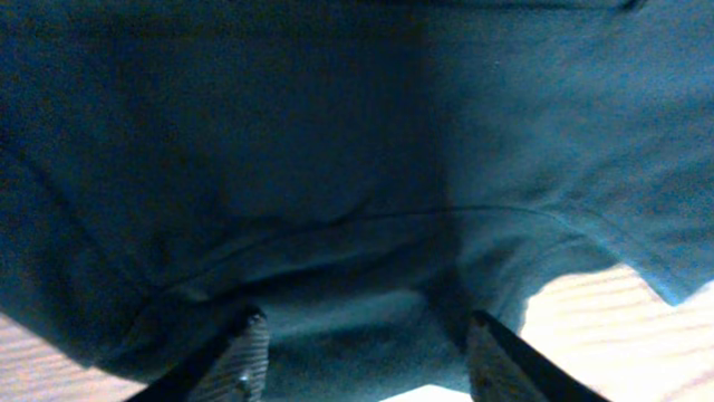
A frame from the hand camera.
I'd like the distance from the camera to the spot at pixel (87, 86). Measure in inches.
3.2
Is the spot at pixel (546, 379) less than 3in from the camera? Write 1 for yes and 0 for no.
1
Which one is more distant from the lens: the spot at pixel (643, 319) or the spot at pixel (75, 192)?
spot at pixel (643, 319)
